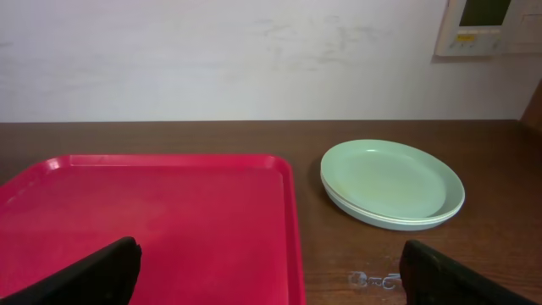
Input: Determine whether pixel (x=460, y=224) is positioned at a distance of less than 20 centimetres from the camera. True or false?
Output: False.
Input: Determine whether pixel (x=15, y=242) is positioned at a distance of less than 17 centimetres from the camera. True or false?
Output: False.
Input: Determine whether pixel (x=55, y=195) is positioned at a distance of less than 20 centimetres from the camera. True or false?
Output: False.
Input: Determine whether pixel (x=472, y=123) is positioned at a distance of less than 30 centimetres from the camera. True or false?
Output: False.
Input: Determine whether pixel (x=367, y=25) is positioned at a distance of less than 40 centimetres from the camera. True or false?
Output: False.
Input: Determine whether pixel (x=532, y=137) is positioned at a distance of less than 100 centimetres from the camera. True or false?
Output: True.
